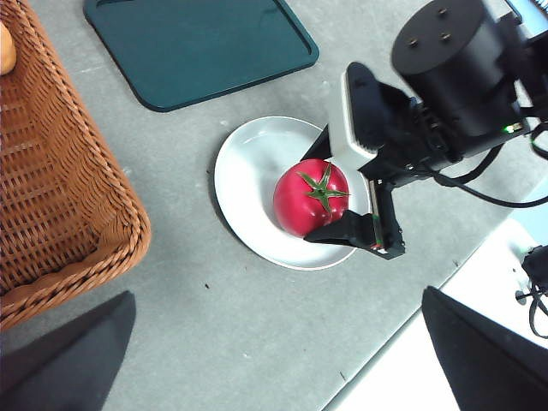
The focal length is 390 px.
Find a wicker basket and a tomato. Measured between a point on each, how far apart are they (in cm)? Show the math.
Wicker basket: at (74, 226), depth ≈ 34.0 cm
Tomato: at (311, 193), depth ≈ 37.1 cm
Difference across the image ≈ 21.0 cm
Depth difference = 37.1 - 34.0 = 3.1 cm
Total distance = √(difference across the image² + depth difference²) = √(21.0² + 3.1²) = 21.2 cm
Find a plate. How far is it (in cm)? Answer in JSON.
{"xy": [267, 145], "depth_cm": 45.8}
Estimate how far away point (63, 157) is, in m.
0.339
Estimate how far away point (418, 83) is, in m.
0.248
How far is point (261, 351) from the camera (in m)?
0.365
